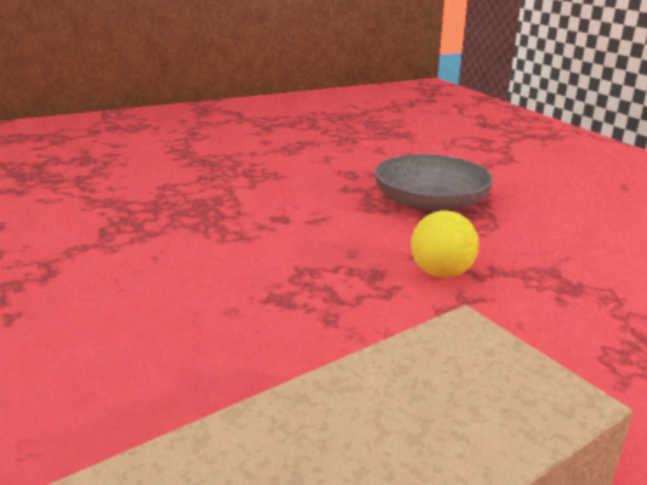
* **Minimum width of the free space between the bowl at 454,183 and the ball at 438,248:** 5.1 cm
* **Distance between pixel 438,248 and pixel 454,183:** 16.9 cm
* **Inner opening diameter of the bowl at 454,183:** 9.0 cm
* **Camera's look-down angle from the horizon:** 27 degrees
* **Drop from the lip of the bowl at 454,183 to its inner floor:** 2.1 cm
